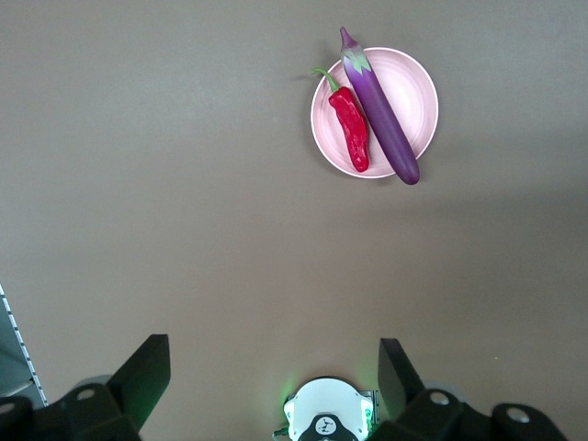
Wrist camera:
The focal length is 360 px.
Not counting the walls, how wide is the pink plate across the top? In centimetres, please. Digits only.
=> 18.7
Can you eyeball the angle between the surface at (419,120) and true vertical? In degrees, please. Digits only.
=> 66
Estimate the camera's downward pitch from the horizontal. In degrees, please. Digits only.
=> 73
